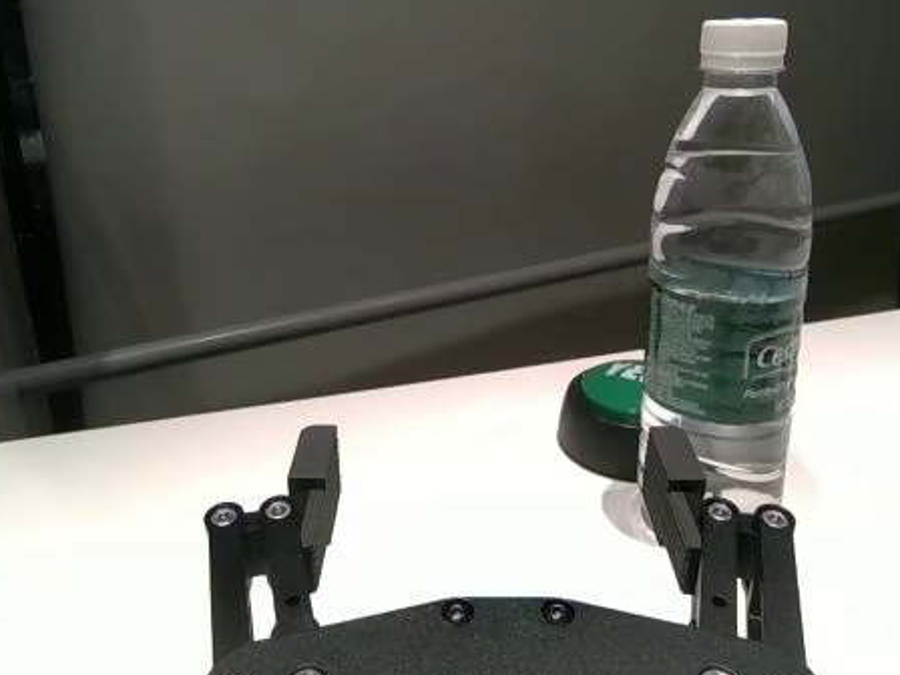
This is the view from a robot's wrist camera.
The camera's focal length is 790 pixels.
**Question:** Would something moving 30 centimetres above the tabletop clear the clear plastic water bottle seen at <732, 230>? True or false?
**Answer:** true

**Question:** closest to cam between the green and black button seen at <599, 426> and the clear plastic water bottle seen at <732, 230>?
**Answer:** the clear plastic water bottle

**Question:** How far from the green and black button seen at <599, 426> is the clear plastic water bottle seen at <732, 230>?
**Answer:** 14.5 centimetres

